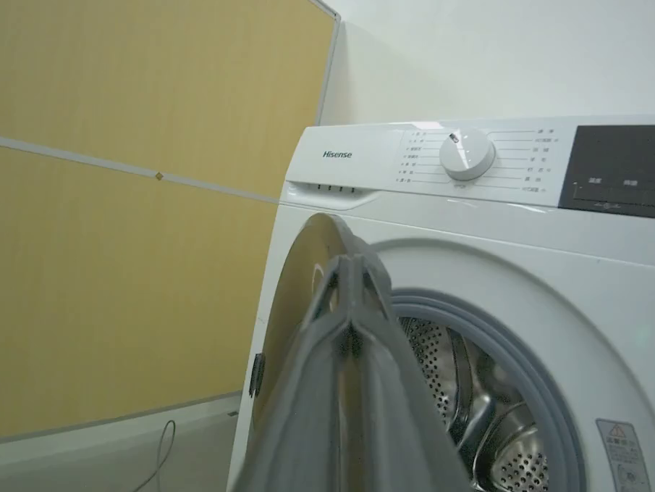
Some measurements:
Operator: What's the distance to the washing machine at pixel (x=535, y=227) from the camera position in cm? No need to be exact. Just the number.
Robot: 33
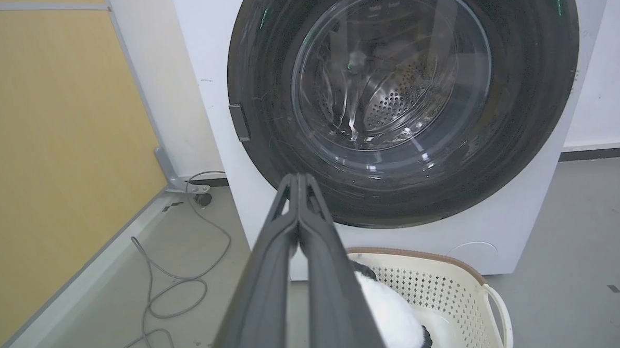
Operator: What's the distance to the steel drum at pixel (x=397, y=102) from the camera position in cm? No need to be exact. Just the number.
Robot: 46
